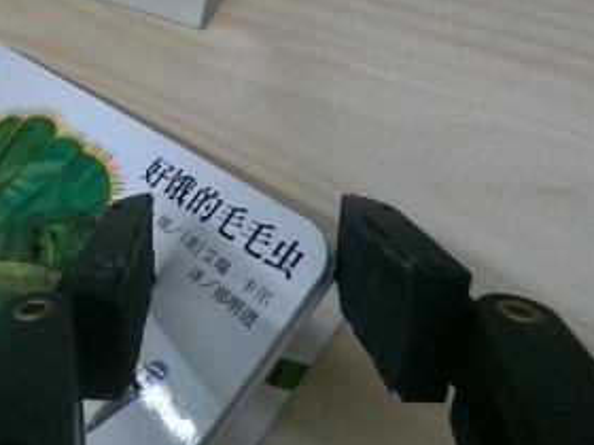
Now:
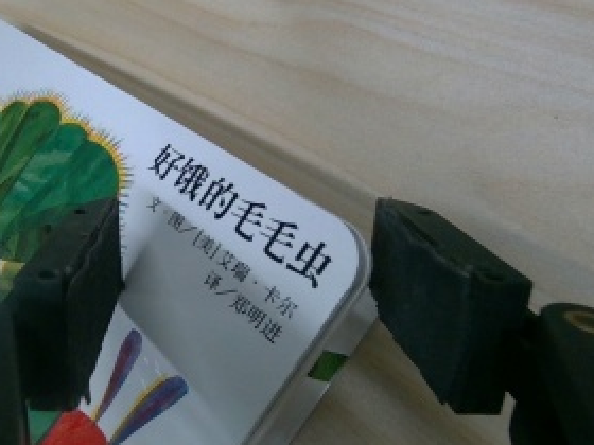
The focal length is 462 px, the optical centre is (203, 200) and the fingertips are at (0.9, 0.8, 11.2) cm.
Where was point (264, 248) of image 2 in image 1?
[244, 246]
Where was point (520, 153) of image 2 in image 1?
[463, 162]
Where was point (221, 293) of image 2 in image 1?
[204, 285]
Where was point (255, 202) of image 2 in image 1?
[238, 207]
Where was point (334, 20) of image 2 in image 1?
[308, 52]
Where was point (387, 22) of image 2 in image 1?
[353, 55]
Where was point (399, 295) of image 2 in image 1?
[358, 287]
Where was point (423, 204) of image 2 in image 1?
[382, 200]
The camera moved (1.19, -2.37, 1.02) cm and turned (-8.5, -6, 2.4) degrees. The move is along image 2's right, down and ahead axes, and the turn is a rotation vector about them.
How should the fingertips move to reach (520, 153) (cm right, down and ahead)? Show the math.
In image 1: (463, 162)
Lens distortion: small
Without the rotation = (463, 162) rotated by (8.5, 6, -2.4) degrees = (536, 73)
Shift in y = 73 - 153 = -80 px
Pixels from centre = 73 - 200 = -127 px
Depth = (focal length × move down - pixels from centre × move ahead) / shift = (462 × (-2.37) - (-127) × 1.02) / (-80) = (-1094.94 - (-129.54)) / (-80) = -965.4 / (-80) = 12.1 cm
Right of the camera = (x - centre x) × depth / focal length = (520 - 203) × 12.1 / 462 = 8.3 cm
Down from the camera = (y - centre y) × depth / focal length = (153 - 200) × 12.1 / 462 = -1.2 cm
Offset = (right, down, depth) - fingertips = (8.3, -1.2, 12.1) - (0.9, 0.8, 11.2) = (7.4, -2.0, 0.9) cm
Between the fingers? no
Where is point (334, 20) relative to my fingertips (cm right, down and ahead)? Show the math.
In image 1: (308, 52)
Lens distortion: small
Without the rotation = (308, 52) rotated by (8.5, 6, -2.4) degrees = (360, -40)
Shift in y = -40 - 20 = -60 px
Pixels from centre = -40 - 200 = -240 px
Depth = (focal length × move down - pixels from centre × move ahead) / shift = (462 × (-2.37) - (-240) × 1.02) / (-60) = (-1094.94 - (-244.8)) / (-60) = -850.14 / (-60) = 14.2 cm
Right of the camera = (x - centre x) × depth / focal length = (334 - 203) × 14.2 / 462 = 4.0 cm
Down from the camera = (y - centre y) × depth / focal length = (20 - 200) × 14.2 / 462 = -5.5 cm
Offset = (right, down, depth) - fingertips = (4.0, -5.5, 14.2) - (0.9, 0.8, 11.2) = (3.1, -6.3, 3.0) cm
Between the fingers? no
